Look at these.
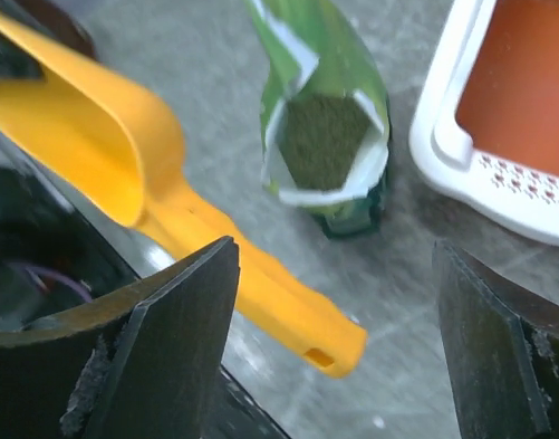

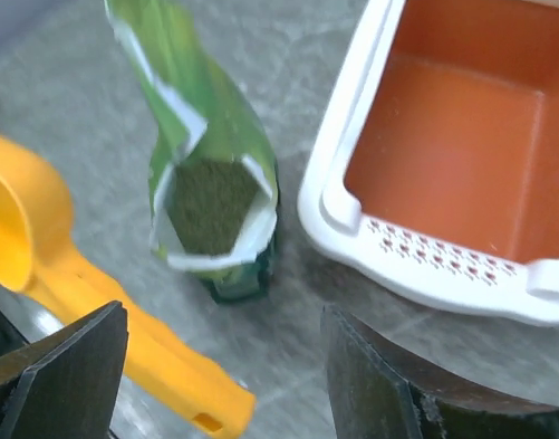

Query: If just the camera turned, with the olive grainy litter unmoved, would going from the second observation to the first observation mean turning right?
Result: no
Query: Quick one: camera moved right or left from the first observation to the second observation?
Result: right
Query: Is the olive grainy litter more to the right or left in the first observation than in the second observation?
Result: right
